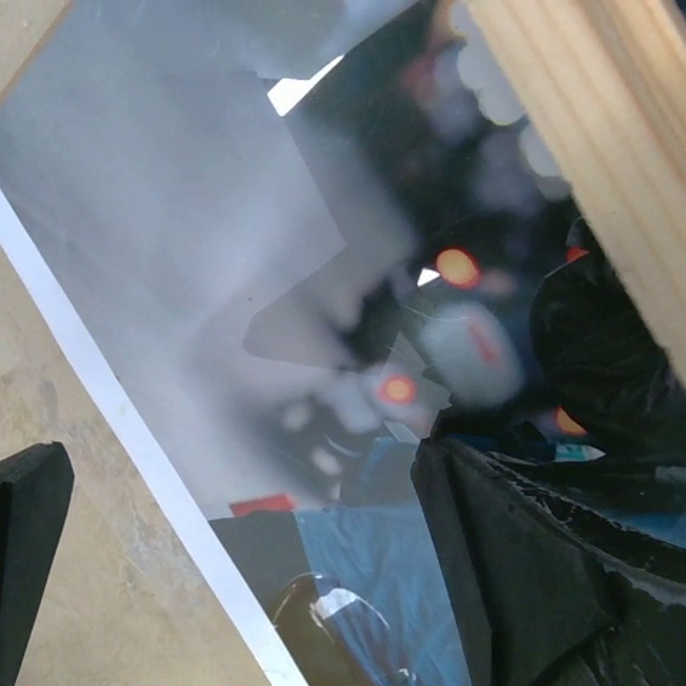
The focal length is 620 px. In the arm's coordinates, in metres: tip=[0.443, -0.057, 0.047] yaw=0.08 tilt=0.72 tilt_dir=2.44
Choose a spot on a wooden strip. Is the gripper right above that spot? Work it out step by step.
Wooden strip: at (682, 200)
Where the gripper would land: (301, 413)
Offset right in the image ~ 0.077 m
Offset up in the image ~ 0.064 m
Image right, in the arm's axes = (cos(yaw), sin(yaw)) = (cos(0.08), sin(0.08)) = (0.997, 0.080)
Image up, in the arm's axes = (-sin(yaw), cos(yaw)) = (-0.080, 0.997)
Move = offset right * image right + offset up * image up = 0.077 * (0.997, 0.080) + 0.064 * (-0.080, 0.997) = (0.072, 0.070) m
New position = tip + move = (0.443, -0.057) + (0.072, 0.070) = (0.515, 0.013) m
Length of the move = sqrt(0.072**2 + 0.070**2) = 0.100 m
Lined up (within 0.02 m)? 0.100 >= 0.02, so no
